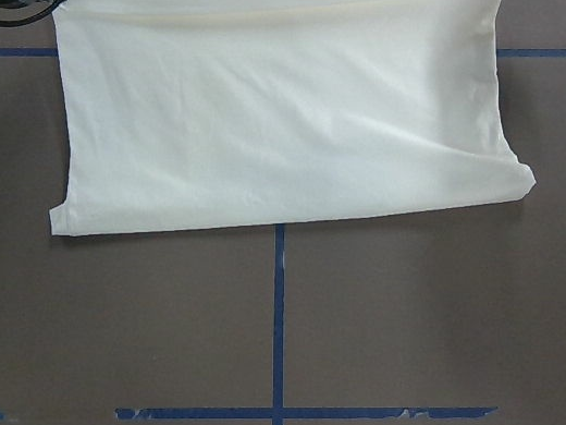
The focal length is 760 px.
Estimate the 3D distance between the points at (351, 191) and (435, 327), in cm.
16.6
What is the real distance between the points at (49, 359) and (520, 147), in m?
0.55
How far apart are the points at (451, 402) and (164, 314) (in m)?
0.30
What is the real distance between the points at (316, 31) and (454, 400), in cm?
42.0
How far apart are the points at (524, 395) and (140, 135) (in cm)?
48.2
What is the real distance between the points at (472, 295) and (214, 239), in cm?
28.0
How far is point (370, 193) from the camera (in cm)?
81.3
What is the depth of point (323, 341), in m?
0.79
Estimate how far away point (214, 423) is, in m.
0.76
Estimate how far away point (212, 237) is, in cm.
82.0
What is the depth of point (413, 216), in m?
0.83
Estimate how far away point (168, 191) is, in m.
0.81
